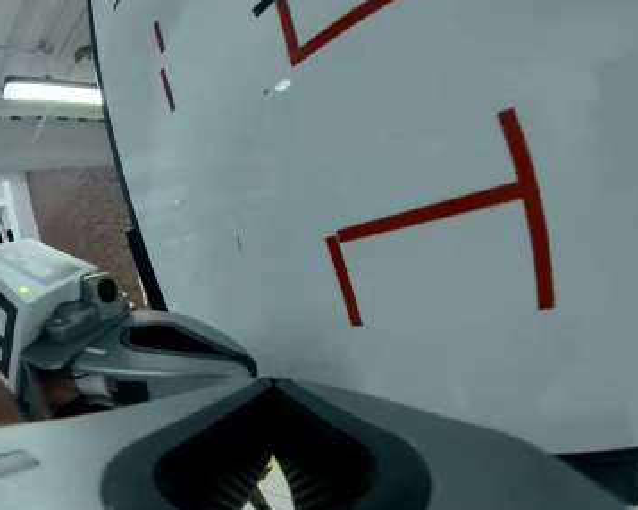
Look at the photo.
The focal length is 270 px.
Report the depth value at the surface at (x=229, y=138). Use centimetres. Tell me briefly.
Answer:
It's about 24.2 centimeters away.
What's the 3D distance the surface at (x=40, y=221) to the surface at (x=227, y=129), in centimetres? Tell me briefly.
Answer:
Somewhere around 670.8 centimeters.
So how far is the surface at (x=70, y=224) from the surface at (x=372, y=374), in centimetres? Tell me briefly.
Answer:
561.9 centimeters or so.
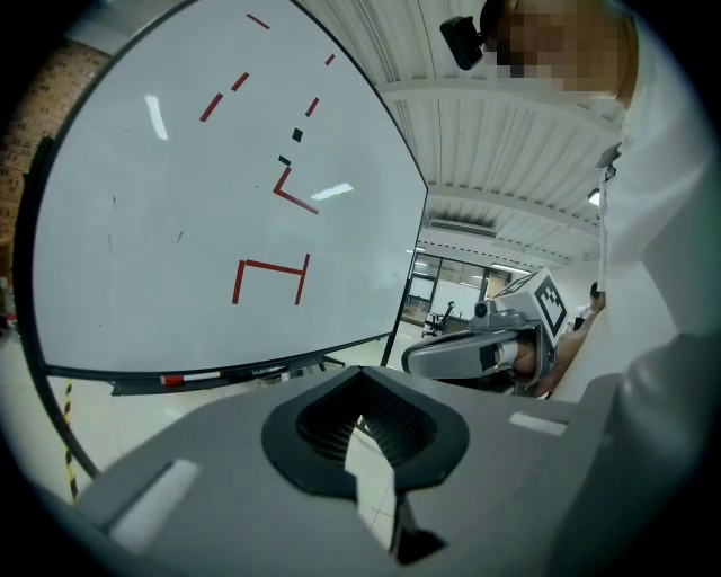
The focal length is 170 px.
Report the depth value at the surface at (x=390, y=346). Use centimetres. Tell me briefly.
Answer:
It's about 96.2 centimeters away.
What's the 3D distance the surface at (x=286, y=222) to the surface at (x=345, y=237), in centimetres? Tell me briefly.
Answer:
Somewhere around 18.4 centimeters.
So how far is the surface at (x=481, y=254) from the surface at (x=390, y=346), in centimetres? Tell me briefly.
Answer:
490.1 centimeters or so.
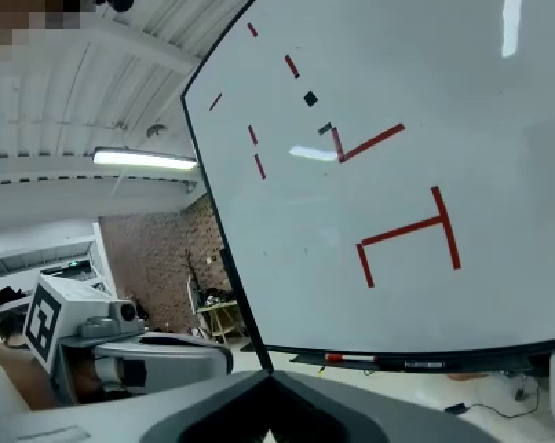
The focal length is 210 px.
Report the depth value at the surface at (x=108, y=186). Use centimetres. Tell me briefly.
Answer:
It's about 264.6 centimeters away.
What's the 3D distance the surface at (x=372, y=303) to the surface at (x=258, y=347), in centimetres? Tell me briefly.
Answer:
Somewhere around 39.3 centimeters.
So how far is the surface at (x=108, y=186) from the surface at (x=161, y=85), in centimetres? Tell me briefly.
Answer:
179.2 centimeters or so.
